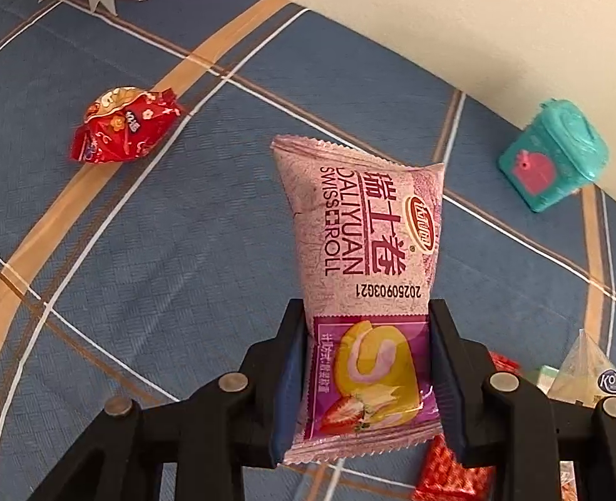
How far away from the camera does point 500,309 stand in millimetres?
274

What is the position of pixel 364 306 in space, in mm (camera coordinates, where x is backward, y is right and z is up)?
(-103, 15, -15)

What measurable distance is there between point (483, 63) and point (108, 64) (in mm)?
369

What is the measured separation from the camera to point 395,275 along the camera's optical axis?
10.6cm

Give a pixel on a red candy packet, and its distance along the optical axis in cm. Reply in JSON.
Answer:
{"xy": [124, 123], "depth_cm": 21.7}

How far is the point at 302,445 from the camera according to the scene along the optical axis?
0.103 metres

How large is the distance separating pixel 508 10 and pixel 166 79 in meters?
0.324

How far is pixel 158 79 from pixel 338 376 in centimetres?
28.0

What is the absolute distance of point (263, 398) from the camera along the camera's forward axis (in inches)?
3.12

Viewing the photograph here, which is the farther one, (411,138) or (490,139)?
(490,139)

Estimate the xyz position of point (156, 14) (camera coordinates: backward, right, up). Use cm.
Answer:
(-30.6, -15.9, 22.4)

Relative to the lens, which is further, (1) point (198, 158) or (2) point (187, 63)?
(2) point (187, 63)

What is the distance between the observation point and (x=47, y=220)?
215mm

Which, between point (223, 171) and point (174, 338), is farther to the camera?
point (223, 171)

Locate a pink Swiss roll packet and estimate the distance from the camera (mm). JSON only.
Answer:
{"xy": [365, 258], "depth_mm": 105}

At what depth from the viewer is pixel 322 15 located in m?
0.363

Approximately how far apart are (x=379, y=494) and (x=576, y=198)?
375 mm

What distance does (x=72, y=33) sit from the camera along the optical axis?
10.74 inches

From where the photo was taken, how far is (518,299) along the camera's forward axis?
28.3 centimetres
